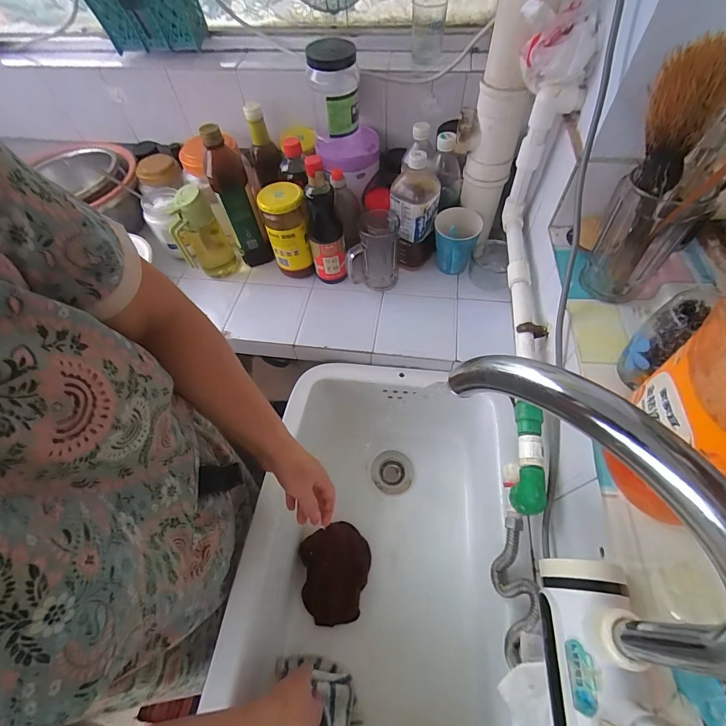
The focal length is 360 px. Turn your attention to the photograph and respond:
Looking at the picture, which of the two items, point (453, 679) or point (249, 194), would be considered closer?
point (453, 679)

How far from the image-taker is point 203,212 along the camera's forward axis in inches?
26.75

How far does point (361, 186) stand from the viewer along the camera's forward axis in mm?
734

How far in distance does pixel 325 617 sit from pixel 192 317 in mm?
546

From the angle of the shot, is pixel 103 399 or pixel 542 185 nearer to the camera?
pixel 103 399

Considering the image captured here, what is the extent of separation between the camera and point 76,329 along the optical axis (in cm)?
23.1

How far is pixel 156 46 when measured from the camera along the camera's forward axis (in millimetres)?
717

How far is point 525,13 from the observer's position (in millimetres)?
440

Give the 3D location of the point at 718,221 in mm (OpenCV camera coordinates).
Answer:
(423, -169, 430)

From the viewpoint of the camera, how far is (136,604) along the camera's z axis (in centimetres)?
25.2

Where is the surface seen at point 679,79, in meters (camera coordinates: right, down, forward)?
(0.271, -0.243, 0.309)

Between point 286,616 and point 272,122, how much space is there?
3.053 feet

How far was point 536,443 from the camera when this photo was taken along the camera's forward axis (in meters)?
0.445

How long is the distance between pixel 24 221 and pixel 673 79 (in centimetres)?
50.5

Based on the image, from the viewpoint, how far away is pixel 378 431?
750mm

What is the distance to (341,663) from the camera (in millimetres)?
586

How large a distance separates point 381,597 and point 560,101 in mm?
830

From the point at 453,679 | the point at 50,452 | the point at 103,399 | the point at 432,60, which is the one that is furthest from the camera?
the point at 432,60

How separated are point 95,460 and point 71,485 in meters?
0.023

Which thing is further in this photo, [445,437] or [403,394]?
[445,437]

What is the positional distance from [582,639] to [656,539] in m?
0.117

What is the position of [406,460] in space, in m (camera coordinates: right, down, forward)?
(0.093, 0.210, 0.776)

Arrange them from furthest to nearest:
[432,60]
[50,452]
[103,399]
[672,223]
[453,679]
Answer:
1. [432,60]
2. [453,679]
3. [672,223]
4. [103,399]
5. [50,452]
